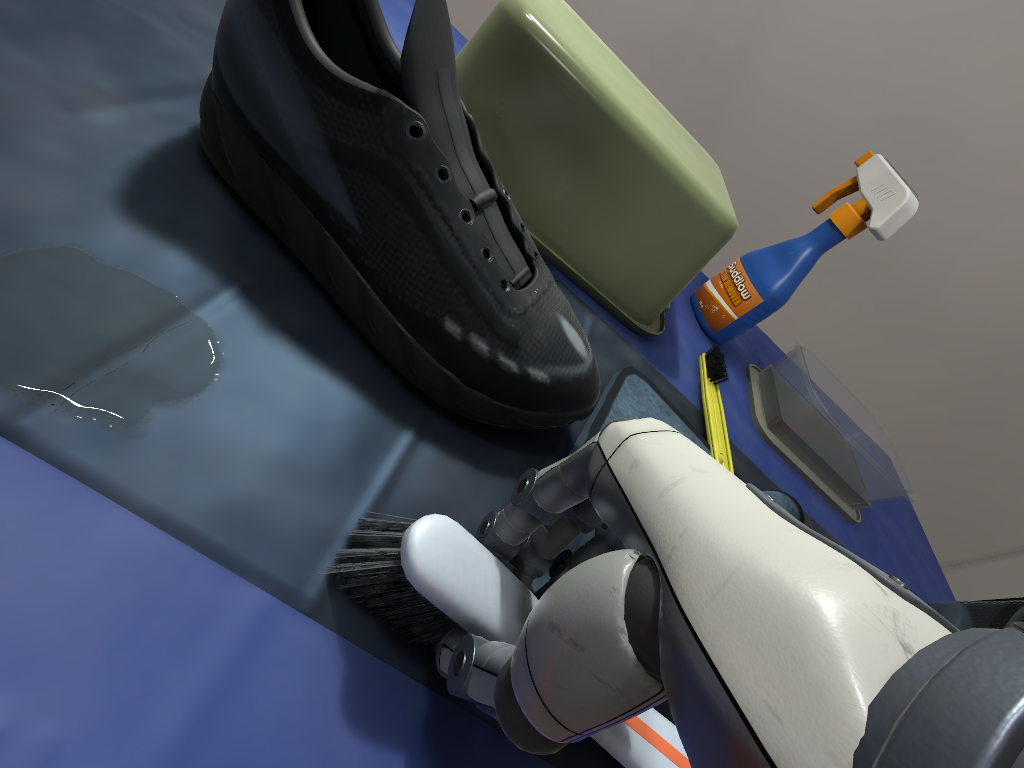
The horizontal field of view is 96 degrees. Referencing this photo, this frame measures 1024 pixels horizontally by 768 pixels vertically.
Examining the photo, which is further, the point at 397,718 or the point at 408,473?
the point at 408,473

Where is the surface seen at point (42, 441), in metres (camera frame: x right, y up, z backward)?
(-0.144, -0.018, -0.142)

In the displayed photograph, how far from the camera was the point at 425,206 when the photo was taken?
0.203m

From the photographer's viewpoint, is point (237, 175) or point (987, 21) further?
point (987, 21)

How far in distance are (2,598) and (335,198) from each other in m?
0.174

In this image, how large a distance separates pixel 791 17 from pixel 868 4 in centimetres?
11.5

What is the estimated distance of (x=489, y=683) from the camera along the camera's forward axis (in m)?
0.126

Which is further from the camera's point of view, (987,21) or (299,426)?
(987,21)

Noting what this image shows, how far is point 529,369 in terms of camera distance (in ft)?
0.759

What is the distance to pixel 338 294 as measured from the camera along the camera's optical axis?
0.230 metres

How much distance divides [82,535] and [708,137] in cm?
112.8

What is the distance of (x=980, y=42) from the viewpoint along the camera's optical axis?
776 mm

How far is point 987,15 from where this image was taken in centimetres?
75.5

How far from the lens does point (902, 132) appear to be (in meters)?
0.874

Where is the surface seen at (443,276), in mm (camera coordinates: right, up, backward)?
(-31, 49, -210)

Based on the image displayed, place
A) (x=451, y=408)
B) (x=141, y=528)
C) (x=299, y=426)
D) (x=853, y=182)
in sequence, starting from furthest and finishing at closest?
(x=853, y=182)
(x=451, y=408)
(x=299, y=426)
(x=141, y=528)

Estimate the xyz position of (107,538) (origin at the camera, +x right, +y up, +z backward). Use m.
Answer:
(-0.123, -0.047, -0.141)

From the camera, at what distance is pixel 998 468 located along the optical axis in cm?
125.4

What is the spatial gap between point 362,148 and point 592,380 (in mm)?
159

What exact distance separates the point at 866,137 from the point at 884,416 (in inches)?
29.06

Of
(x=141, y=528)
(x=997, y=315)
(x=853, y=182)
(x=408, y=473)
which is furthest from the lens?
(x=997, y=315)

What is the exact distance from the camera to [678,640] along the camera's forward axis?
0.075m

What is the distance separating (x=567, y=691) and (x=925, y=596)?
2.261ft
